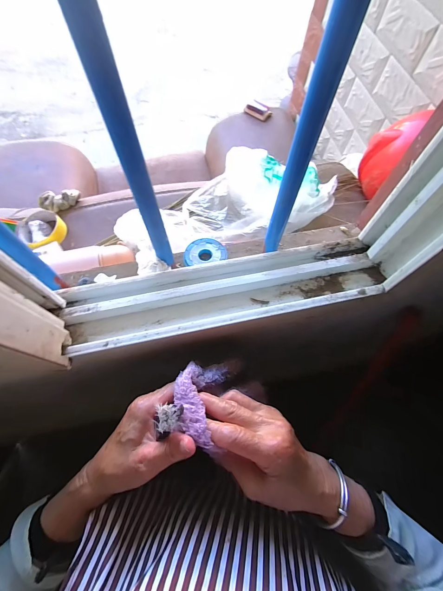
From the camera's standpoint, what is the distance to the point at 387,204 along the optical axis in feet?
0.97

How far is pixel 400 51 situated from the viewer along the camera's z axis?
68.6 centimetres

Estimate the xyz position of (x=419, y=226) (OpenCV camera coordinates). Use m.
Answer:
(0.205, -0.072, 0.283)

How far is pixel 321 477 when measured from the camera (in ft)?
0.87

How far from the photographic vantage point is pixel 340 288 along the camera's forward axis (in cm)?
34.6

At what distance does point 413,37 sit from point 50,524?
1091 mm

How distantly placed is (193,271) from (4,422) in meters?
1.38

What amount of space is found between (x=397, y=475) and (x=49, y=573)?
0.84 m

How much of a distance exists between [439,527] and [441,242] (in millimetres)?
799

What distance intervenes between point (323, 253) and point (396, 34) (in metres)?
0.75

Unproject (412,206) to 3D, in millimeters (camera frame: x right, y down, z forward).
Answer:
(183, -86, 262)

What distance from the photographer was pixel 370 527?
0.874 feet

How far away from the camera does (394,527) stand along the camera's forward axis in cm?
27.7

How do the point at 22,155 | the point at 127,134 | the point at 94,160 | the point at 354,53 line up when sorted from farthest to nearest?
the point at 94,160, the point at 22,155, the point at 354,53, the point at 127,134

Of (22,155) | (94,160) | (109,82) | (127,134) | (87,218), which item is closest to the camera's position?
(109,82)

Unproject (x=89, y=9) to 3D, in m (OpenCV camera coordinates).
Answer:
(-0.072, -0.156, 0.150)

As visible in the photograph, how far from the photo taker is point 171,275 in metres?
0.33

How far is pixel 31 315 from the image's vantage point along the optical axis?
0.24 meters

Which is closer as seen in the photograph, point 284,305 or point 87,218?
point 284,305

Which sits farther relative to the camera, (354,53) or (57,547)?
(354,53)

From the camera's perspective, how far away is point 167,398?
0.908 ft

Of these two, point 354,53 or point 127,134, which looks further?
point 354,53

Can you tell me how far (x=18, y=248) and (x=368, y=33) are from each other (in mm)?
1034
